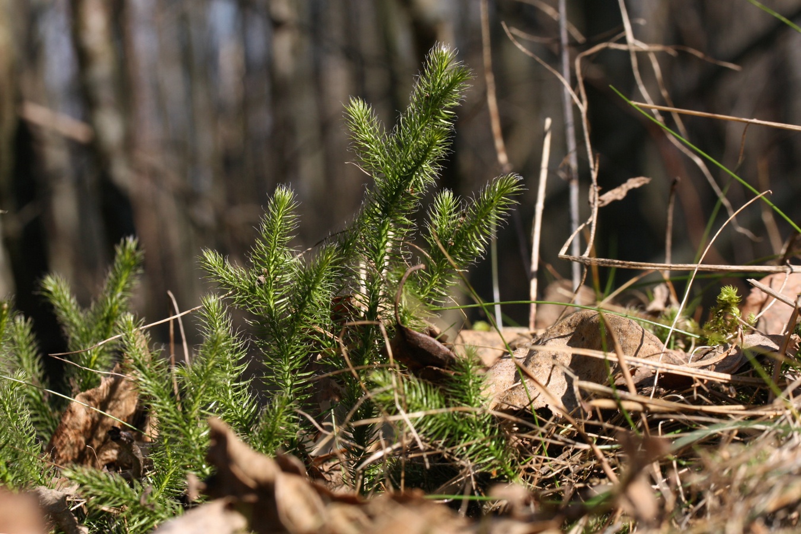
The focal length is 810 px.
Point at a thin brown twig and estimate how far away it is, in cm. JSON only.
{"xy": [538, 224], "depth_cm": 30.3}
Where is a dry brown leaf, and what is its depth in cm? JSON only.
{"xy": [568, 362], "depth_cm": 25.7}
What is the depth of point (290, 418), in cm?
22.8
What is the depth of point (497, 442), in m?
0.221
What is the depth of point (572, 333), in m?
0.262
